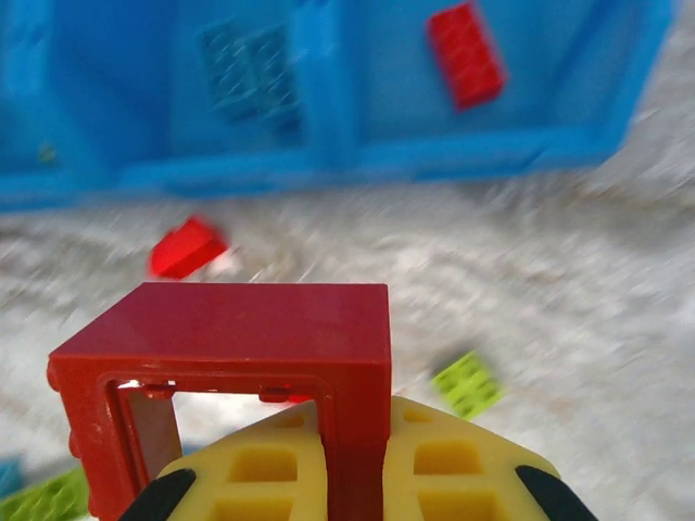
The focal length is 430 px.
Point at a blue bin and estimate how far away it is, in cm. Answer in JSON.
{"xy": [110, 118], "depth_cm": 26.0}
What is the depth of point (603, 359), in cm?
25.7
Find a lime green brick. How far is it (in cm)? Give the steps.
Pixel: (467, 384)
Opposite edges: (452, 365), (483, 409)
Span in pixels = √((483 - 452)² + (409 - 365)²) = 54 px
Actual span ≈ 3.1 cm
Distance = focal length · actual span / span in pixels = 430 · 3.1 / 54 = 24.7 cm
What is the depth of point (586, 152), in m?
0.223
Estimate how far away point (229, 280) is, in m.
0.301
